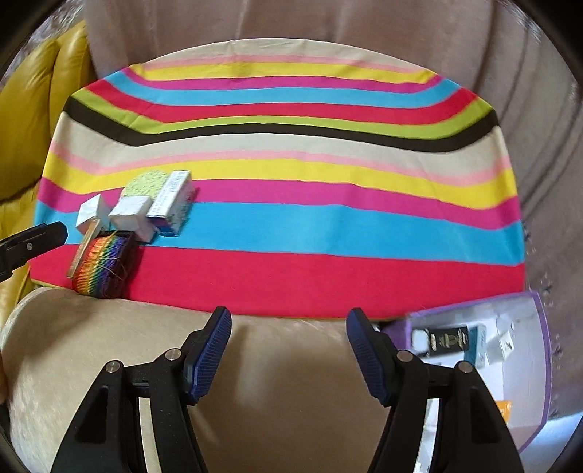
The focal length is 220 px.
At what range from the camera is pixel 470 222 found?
0.256m

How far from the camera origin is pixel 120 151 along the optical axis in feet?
1.018

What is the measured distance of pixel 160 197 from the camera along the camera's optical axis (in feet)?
0.667

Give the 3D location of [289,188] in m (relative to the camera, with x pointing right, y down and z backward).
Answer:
(0.002, -0.075, -0.261)

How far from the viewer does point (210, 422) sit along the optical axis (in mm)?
123

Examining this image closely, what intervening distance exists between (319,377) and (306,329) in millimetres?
40

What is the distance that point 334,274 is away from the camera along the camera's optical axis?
20.2 cm

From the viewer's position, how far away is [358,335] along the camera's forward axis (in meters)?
0.091

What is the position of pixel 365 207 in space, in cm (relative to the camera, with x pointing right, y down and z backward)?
(9.1, -5.1, -25.0)

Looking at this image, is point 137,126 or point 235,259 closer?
point 235,259

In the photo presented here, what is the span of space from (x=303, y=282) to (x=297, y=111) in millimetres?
368

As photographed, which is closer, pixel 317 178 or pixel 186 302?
pixel 186 302

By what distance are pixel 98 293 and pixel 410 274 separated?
0.297m

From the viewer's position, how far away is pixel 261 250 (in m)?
0.212

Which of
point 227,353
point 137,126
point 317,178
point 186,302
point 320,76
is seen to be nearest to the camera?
point 227,353

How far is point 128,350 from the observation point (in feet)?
0.478

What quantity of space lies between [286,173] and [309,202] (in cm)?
5.9
